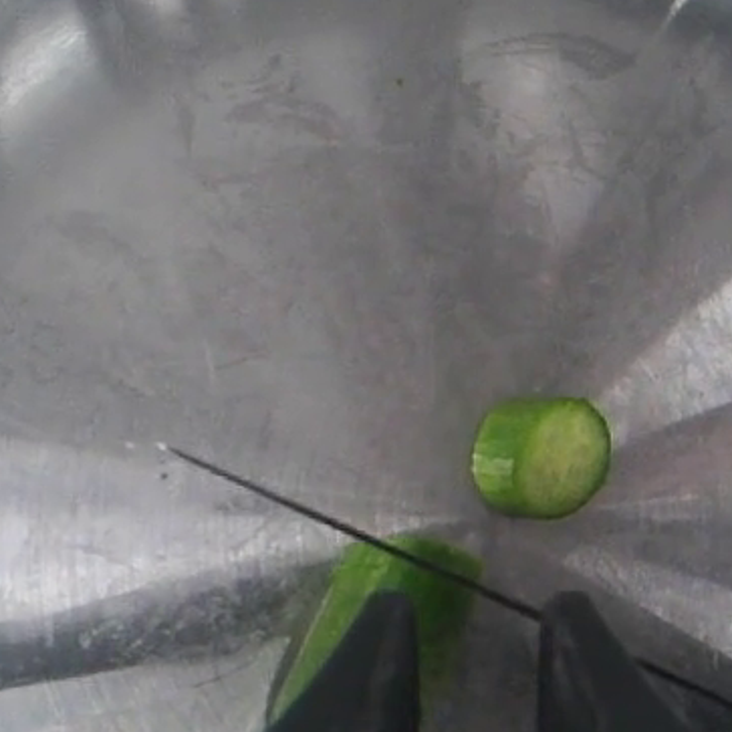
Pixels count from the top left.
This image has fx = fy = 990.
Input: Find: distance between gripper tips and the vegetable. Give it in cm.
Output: I estimate 6.2 centimetres.
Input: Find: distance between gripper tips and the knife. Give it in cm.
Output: I estimate 5.8 centimetres.
